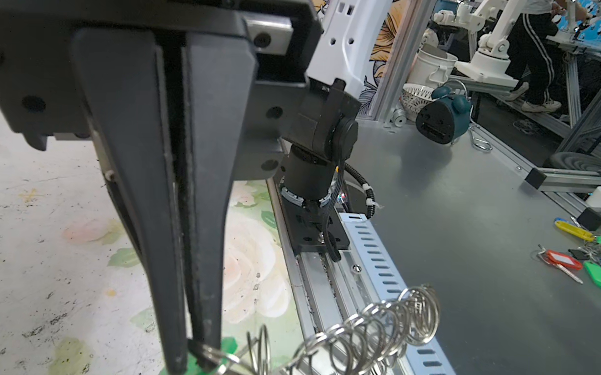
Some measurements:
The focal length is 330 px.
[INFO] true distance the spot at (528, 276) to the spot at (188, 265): 482 mm
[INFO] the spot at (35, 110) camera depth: 95 mm
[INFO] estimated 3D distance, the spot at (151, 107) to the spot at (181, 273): 38 mm
